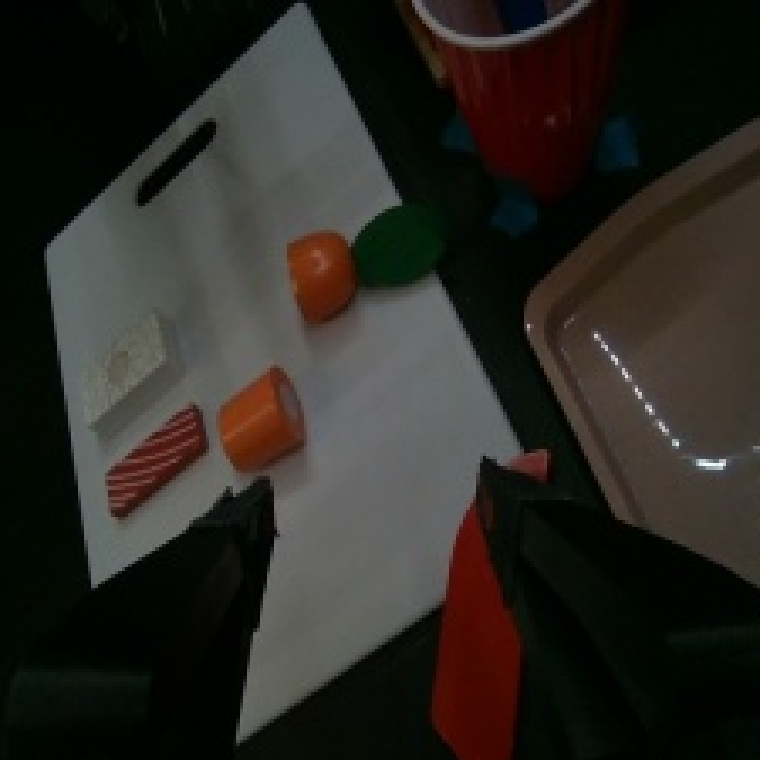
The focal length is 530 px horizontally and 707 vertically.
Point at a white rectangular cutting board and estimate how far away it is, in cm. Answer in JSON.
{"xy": [238, 204], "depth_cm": 40.7}
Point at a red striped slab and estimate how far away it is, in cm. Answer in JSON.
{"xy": [153, 461], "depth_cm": 35.6}
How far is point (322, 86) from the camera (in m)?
0.407
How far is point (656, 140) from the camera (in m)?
0.294
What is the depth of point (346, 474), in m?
0.312
